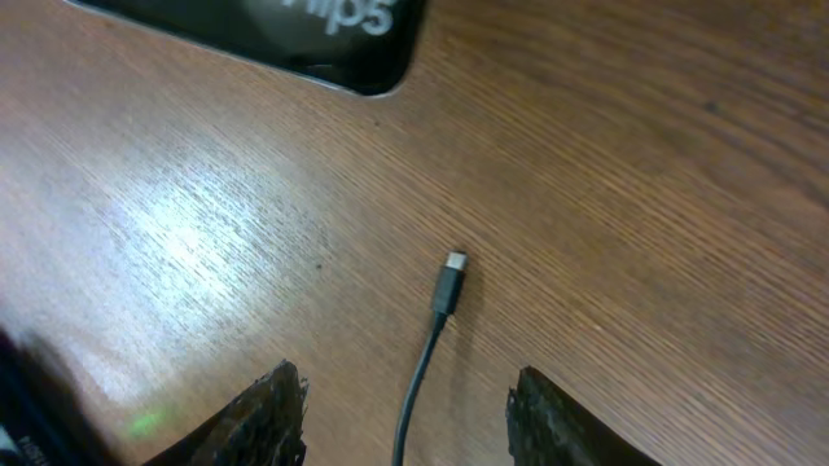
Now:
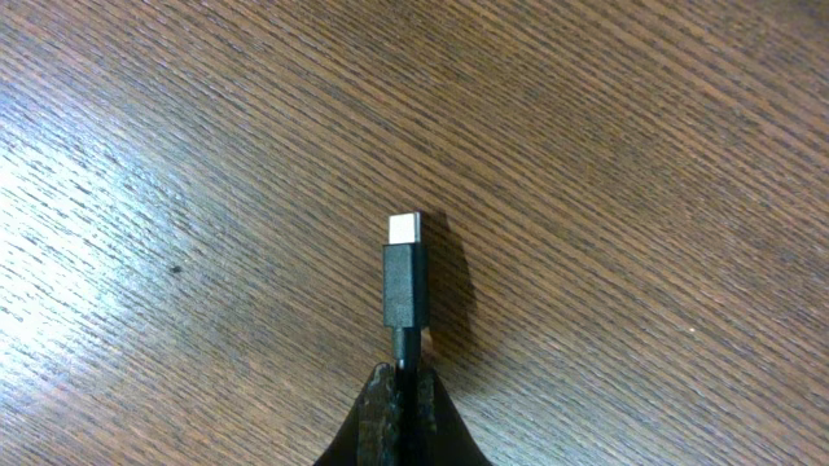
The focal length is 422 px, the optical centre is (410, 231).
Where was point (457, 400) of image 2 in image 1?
[459, 354]
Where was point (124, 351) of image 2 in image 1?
[291, 307]
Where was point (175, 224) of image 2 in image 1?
[320, 243]
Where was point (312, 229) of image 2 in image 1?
[388, 251]
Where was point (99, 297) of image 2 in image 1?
[282, 277]
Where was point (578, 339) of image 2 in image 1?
[529, 326]
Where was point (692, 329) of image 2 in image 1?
[598, 327]
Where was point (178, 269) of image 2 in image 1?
[320, 266]
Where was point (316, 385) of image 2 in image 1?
[384, 336]
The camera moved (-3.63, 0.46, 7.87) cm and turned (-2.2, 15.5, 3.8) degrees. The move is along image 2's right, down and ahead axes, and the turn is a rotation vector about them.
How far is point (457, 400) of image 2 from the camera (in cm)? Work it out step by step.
Match in image 1: (459, 354)
Lens distortion: small
Without the rotation = (459, 354) rotated by (2.2, -15.5, -3.8) degrees = (352, 337)
Shift in x = 352 - 457 = -105 px
Pixels from centre = 352 - 410 = -58 px
Depth = (focal length * move right - pixels from centre * move ahead) / shift = (422 * (-3.63) - (-58) * 7.87) / (-105) = (-1531.86 - (-456.46)) / (-105) = -1075.4 / (-105) = 10.2 cm
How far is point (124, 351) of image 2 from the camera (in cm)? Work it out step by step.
Match in image 1: (291, 307)
Lens distortion: small
Without the rotation = (291, 307) rotated by (2.2, -15.5, -3.8) degrees = (161, 311)
Shift in y = 311 - 351 = -40 px
Pixels from centre = 311 - 231 = 80 px
Depth = (focal length * move down - pixels from centre * move ahead) / shift = (422 * 0.46 - 80 * 7.87) / (-40) = (194.12 - 629.6) / (-40) = -435.48 / (-40) = 10.9 cm
